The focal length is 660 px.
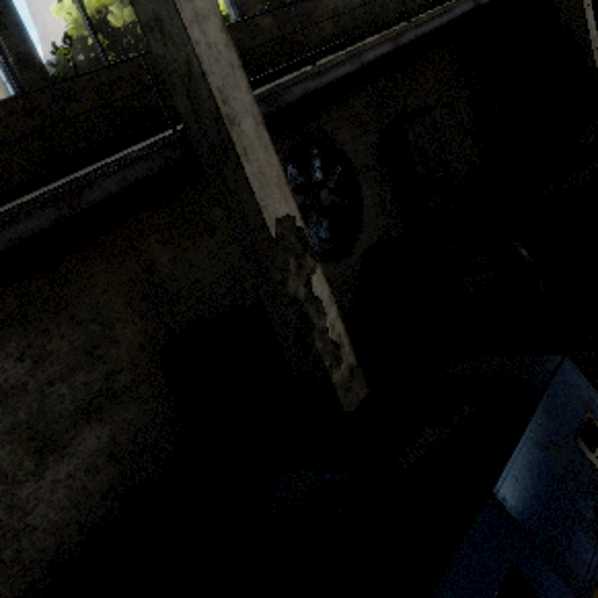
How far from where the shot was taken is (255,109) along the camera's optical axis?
19.0 feet

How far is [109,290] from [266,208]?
3050mm

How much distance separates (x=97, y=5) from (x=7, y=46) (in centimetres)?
965

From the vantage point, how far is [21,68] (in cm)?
738

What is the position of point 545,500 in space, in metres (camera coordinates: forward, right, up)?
(3.78, 1.41, -1.16)

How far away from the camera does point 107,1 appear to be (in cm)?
1604

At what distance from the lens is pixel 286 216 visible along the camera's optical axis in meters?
6.00

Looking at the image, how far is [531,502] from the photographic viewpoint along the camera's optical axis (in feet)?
12.2

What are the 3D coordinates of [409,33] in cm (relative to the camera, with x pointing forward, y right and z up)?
(912, 145, 349)

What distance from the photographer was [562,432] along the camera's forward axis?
415cm

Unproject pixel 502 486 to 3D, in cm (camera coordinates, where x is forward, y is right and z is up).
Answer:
(364, 112, -104)

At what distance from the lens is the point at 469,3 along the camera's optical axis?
10.6 m

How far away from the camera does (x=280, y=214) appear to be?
591 centimetres

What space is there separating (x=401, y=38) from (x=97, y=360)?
5697 mm

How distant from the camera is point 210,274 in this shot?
9.22 meters
